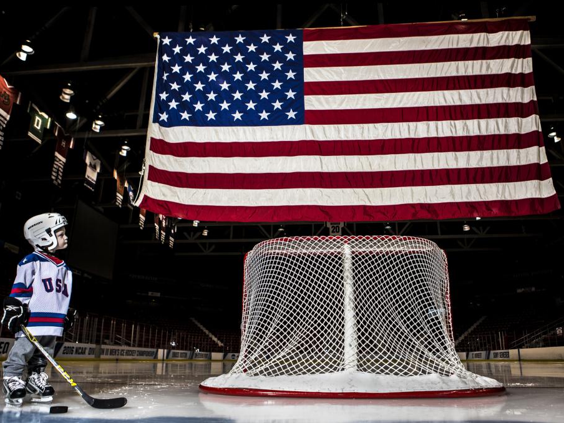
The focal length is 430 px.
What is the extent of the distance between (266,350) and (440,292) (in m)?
2.11

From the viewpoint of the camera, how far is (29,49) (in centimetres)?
827

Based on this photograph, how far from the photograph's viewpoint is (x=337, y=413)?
2.79 m

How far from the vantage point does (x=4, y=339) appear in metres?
12.8

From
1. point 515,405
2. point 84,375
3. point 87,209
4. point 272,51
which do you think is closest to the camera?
point 515,405

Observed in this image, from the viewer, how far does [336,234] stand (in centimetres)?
825

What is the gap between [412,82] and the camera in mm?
5245

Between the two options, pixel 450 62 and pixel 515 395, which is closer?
pixel 515 395

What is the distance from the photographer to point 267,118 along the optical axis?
523 cm

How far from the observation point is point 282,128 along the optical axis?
517cm

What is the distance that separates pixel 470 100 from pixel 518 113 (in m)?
0.57

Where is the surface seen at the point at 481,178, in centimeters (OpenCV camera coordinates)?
(227, -38, 479)

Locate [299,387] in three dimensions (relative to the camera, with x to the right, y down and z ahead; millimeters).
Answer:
(159, 1573, 3794)

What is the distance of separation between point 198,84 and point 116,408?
3934mm

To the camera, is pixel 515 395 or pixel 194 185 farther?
pixel 194 185

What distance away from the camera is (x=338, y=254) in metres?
4.85

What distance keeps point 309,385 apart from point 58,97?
36.8 ft

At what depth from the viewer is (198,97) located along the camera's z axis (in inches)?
214

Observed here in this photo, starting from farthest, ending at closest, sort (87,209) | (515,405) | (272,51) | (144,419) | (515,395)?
1. (87,209)
2. (272,51)
3. (515,395)
4. (515,405)
5. (144,419)

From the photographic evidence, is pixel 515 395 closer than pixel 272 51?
Yes

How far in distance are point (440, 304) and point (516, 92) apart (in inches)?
107

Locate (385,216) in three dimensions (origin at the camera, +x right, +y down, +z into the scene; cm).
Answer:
(115, 5, 472)

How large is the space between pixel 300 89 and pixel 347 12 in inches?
198
